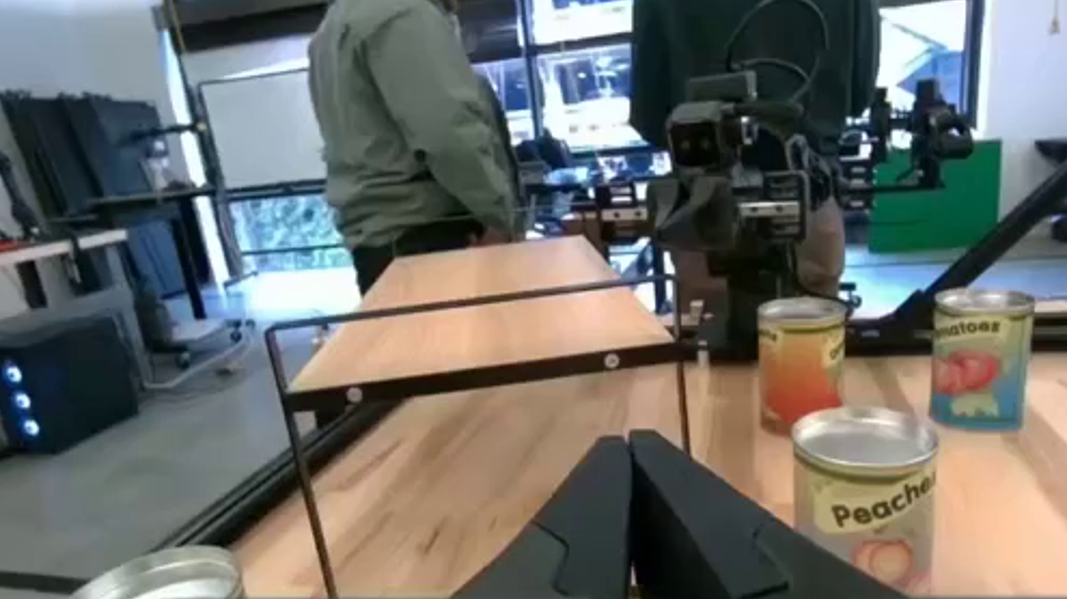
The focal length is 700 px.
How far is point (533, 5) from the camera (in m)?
3.945
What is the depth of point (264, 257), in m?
4.402
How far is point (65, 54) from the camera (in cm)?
396.9
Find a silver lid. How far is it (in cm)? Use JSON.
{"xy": [861, 440], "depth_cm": 34.7}
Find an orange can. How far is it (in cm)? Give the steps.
Location: (798, 322)
Edge pixels: (759, 365), (841, 365)
Apparent size = 841 - 759 = 82 px
Real size ~ 6.1 cm
Depth = focal length * real size / apparent size = 700 * 6.1 / 82 = 52.1 cm
